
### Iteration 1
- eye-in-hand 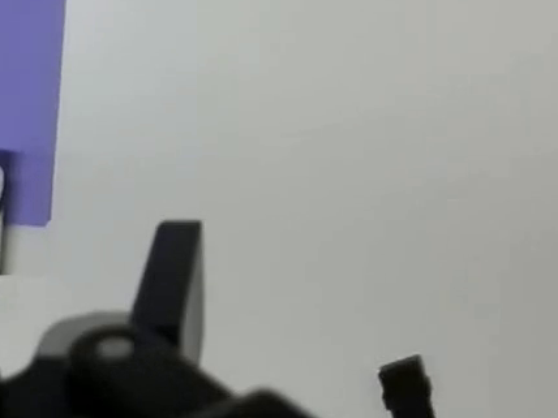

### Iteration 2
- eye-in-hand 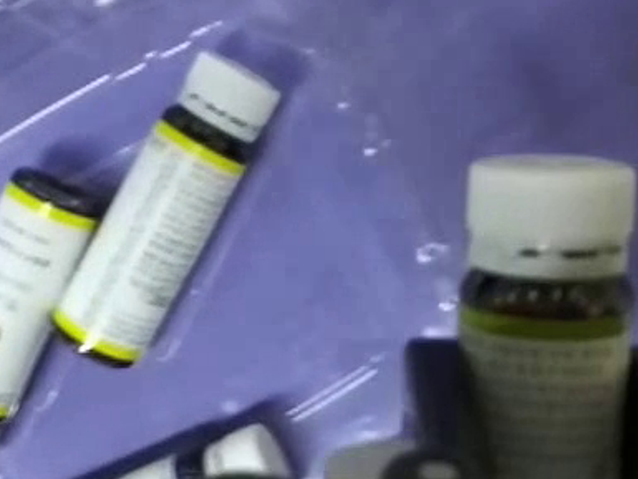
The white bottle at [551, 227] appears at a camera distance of 15.5 centimeters.
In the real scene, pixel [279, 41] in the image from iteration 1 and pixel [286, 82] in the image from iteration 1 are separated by 2.4 centimeters, point to point.
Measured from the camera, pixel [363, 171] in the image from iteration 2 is 30.1 centimeters away.
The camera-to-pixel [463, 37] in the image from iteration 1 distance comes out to 48.2 centimeters.
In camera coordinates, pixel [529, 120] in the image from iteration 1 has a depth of 52.0 centimeters.
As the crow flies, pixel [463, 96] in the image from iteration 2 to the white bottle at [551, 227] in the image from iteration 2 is 14.5 centimeters.
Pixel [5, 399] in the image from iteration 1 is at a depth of 11.3 centimeters.
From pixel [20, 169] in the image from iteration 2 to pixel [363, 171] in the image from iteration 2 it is 8.4 centimeters.
